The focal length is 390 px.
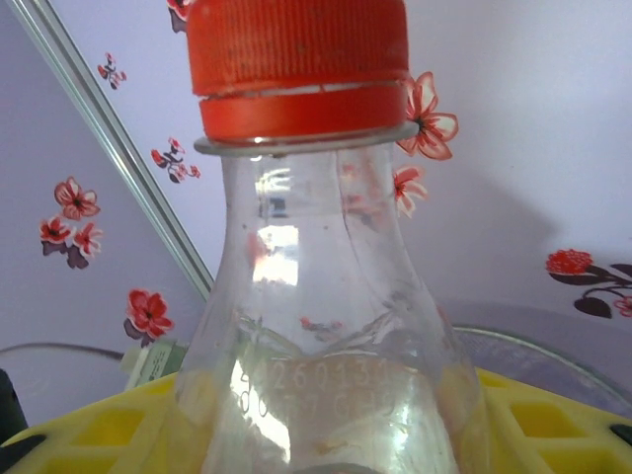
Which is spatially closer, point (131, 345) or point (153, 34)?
point (153, 34)

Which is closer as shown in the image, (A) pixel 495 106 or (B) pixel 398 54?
(B) pixel 398 54

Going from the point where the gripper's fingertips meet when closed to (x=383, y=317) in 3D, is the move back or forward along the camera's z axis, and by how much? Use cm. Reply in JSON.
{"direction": "back", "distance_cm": 2.3}

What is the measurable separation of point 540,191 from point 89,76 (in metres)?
0.617

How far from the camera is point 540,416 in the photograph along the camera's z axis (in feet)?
0.231

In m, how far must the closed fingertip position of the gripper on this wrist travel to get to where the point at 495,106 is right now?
0.240

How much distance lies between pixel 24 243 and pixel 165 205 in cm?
21.3

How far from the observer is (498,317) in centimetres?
36.7

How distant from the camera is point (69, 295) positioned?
61.6 centimetres

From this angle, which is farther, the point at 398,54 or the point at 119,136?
the point at 119,136

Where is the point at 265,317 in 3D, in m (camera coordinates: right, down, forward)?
(-0.010, 0.014, 0.070)

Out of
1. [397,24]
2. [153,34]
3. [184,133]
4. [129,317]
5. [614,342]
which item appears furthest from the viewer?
[129,317]

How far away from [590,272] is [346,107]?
0.303 m

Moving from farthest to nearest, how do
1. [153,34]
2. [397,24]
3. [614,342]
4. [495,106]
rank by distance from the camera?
[153,34] → [614,342] → [495,106] → [397,24]

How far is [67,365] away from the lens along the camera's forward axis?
2.053 ft

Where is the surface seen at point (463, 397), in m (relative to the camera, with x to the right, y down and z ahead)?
(0.026, 0.029, 0.069)

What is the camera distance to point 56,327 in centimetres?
60.7

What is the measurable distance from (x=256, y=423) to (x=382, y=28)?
68 millimetres

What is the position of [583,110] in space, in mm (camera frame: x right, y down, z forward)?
(160, -77, 230)

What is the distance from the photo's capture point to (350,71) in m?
0.060

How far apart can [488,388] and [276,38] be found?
76mm

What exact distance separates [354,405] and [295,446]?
0.038 feet

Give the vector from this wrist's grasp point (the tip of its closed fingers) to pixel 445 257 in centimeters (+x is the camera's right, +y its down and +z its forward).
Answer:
(11.9, -1.8, 27.2)

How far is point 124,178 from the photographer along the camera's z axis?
65.2 cm

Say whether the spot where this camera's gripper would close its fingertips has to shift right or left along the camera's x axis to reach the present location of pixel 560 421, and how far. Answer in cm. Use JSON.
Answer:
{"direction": "right", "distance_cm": 4.2}

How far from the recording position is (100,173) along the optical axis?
2.053 feet

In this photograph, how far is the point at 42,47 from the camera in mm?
542
